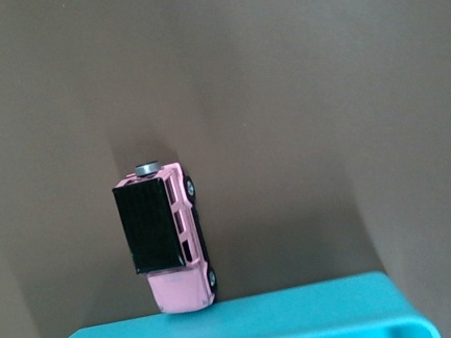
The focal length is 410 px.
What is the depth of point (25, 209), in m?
0.389
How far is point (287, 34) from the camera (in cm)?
29.8
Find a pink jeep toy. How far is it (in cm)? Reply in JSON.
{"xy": [155, 197], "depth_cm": 30.3}
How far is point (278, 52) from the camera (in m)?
0.303
